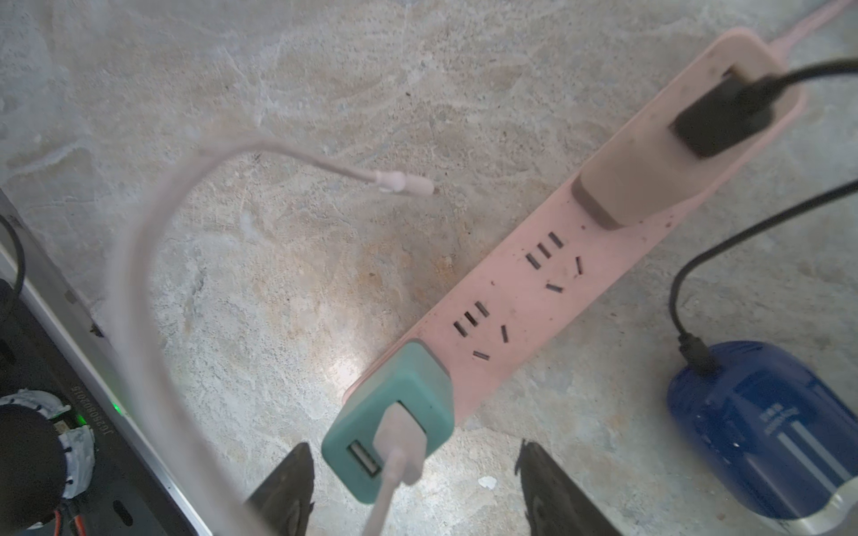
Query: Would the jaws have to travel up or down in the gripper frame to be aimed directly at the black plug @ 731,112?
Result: up
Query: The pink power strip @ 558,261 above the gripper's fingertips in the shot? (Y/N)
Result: Y
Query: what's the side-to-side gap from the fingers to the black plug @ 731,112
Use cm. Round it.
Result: right: 7 centimeters
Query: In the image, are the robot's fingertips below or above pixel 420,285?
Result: below
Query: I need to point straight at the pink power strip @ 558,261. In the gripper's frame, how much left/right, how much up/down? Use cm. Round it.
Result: right: 6 centimeters, up: 4 centimeters
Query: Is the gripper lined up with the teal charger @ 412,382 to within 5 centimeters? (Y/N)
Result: Y
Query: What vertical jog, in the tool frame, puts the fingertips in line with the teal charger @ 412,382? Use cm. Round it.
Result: up: 2 centimeters
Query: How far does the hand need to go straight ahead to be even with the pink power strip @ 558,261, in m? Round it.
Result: 0.06 meters
